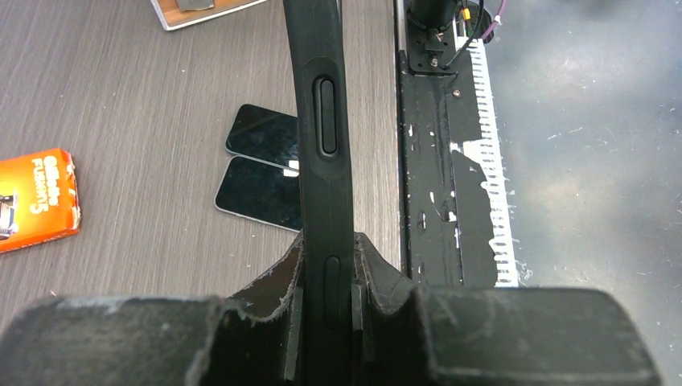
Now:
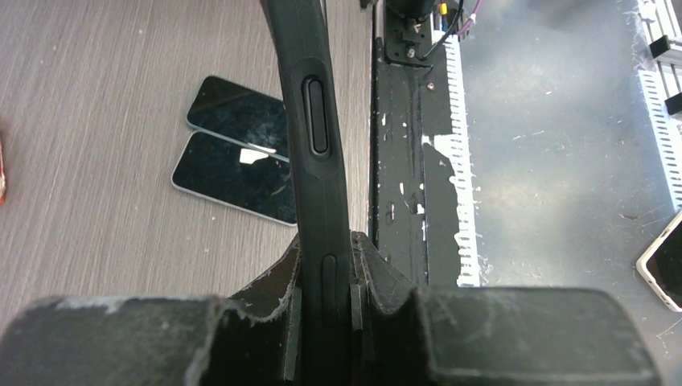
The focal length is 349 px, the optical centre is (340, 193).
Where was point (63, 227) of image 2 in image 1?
[126, 249]
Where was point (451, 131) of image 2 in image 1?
[481, 136]
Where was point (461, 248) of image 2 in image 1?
[497, 254]
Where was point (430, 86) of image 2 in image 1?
[456, 93]
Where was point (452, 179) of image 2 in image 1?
[484, 185]
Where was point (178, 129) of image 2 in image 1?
[218, 155]
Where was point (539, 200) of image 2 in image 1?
[580, 200]
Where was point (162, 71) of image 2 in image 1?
[203, 105]
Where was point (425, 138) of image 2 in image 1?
[453, 146]
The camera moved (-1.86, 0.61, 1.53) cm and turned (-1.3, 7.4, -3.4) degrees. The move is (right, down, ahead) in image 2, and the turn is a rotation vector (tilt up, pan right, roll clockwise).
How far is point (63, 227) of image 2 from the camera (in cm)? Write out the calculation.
In image 1: (126, 249)
Lens distortion: small
Without the rotation = (126, 249) rotated by (1.3, -7.4, 3.4) degrees = (56, 231)
Parallax in x = 56 - 63 = -7 px, too small to triangulate
Depth by eye ≈ 34.0 cm
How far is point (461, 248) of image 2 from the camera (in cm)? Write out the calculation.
In image 1: (497, 254)
Lens distortion: small
Without the rotation = (497, 254) rotated by (1.3, -7.4, 3.4) degrees = (442, 251)
Parallax in x = 442 - 461 = -19 px
Pixels from centre = 442 - 340 = 102 px
Depth = (focal length · move right - pixels from centre · move ahead) / parallax = (349 · (-1.86) - 102 · 1.53) / (-19) = (-649.14 - 156.06) / (-19) = -805.2 / (-19) = 42.4 cm
